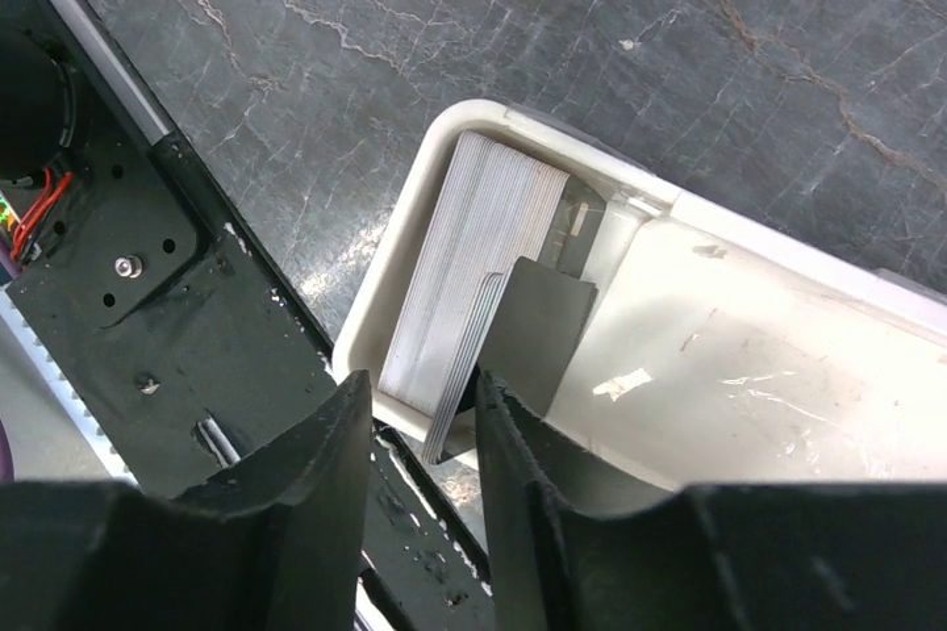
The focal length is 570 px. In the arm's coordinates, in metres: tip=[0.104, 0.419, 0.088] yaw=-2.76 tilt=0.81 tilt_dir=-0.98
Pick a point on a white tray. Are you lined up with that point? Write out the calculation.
White tray: pixel (774, 364)
Spot straight below the gripper: (442, 363)
Offset right in the image ≈ 0.111 m
Offset up in the image ≈ -0.006 m
Image right, in the arm's axes = (cos(yaw), sin(yaw)) = (cos(-2.76), sin(-2.76)) = (-0.928, -0.372)
Image up, in the arm's axes = (-sin(yaw), cos(yaw)) = (0.372, -0.928)
Move = offset right × image right + offset up × image up = 0.111 × (-0.928, -0.372) + (-0.006) × (0.372, -0.928) = (-0.105, -0.036) m
Target = tip + move = (0.104, 0.419) + (-0.105, -0.036) = (-0.001, 0.383) m
Length of the move = √((-0.105)² + (-0.036)²) = 0.111 m
Lined up (within 0.02 m)? 0.111 ≥ 0.02, so no
